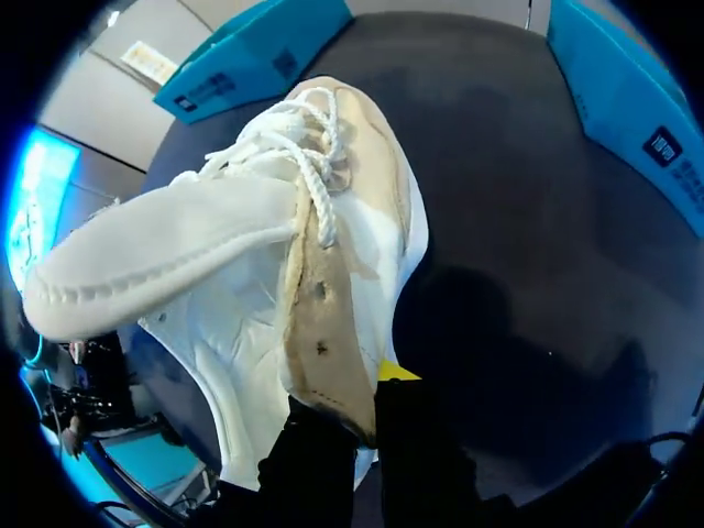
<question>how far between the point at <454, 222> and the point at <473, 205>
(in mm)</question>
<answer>24 mm</answer>
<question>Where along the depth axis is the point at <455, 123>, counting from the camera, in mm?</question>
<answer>187 mm</answer>
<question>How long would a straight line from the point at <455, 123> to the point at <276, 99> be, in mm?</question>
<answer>268 mm</answer>
